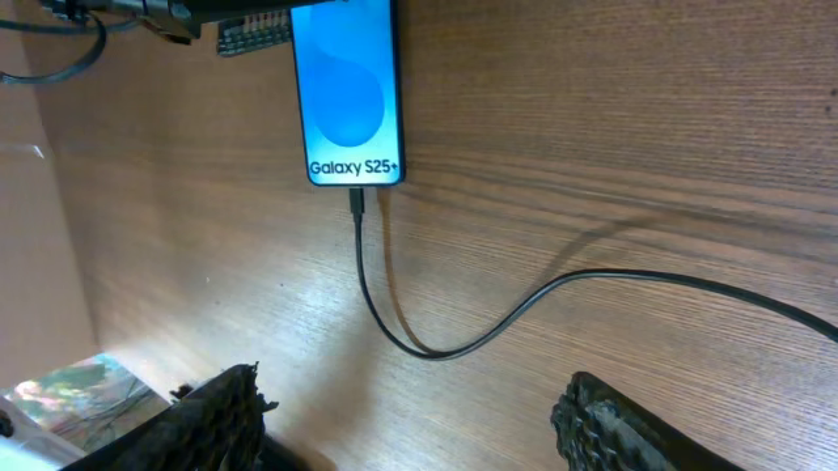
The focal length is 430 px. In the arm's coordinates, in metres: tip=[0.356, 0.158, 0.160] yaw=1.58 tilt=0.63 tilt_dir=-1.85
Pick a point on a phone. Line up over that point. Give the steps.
Phone: at (345, 34)
Going straight down, the gripper lands at: (596, 234)
Gap right in the picture ≈ -0.164 m
Gap up in the picture ≈ 0.113 m
Picture right, in the arm's axes = (cos(yaw), sin(yaw)) = (cos(1.58), sin(1.58)) = (-0.009, 1.000)
Picture up, in the arm's axes = (-sin(yaw), cos(yaw)) = (-1.000, -0.009)
Move = gap right · picture right + gap up · picture up = -0.164 · (-0.009, 1.000) + 0.113 · (-1.000, -0.009) = (-0.112, -0.165) m
Goal = tip + move = (0.356, 0.158) + (-0.112, -0.165) = (0.244, -0.007) m
Distance to move = √((-0.112)² + (-0.165)²) = 0.199 m
Lined up before the move (within 0.02 m)? 0.199 ≥ 0.02, so no
